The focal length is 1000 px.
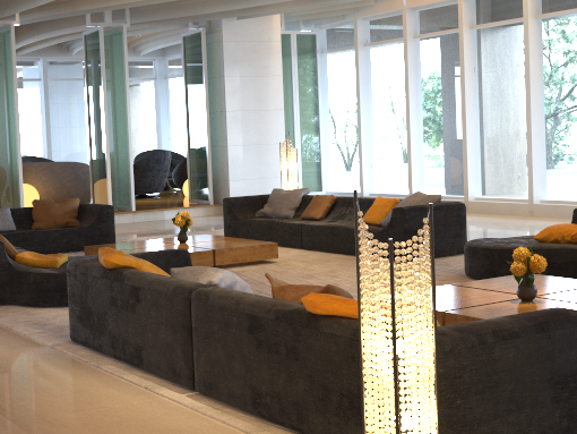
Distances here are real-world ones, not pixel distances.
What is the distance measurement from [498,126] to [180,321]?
11.5 m

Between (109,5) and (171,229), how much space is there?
360cm

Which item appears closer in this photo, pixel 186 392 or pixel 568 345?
pixel 568 345

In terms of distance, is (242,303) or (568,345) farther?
(242,303)

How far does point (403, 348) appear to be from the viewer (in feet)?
10.5

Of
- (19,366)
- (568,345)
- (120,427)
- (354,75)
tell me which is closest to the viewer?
(568,345)

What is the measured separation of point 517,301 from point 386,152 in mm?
11922

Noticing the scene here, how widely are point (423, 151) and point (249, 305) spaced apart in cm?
1307

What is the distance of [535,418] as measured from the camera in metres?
4.19

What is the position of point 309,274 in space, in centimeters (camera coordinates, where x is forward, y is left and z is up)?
(990, -20, -57)

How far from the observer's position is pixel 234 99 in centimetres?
1802

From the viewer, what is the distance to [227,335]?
16.6 feet

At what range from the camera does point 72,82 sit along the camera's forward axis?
24321mm

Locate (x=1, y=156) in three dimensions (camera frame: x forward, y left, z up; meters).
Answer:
(16.70, 4.85, 1.01)

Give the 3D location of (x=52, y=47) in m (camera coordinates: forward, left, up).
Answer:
(23.45, 5.59, 4.02)

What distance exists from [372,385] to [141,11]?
48.9ft

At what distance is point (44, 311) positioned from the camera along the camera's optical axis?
831 centimetres

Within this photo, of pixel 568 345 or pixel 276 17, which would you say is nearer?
pixel 568 345

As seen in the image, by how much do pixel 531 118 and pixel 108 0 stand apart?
668 centimetres

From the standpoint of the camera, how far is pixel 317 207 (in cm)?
1267

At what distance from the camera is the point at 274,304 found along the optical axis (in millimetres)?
4787

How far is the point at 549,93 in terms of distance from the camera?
599 inches

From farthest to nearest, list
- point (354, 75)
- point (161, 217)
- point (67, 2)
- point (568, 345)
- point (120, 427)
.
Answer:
1. point (354, 75)
2. point (161, 217)
3. point (67, 2)
4. point (120, 427)
5. point (568, 345)
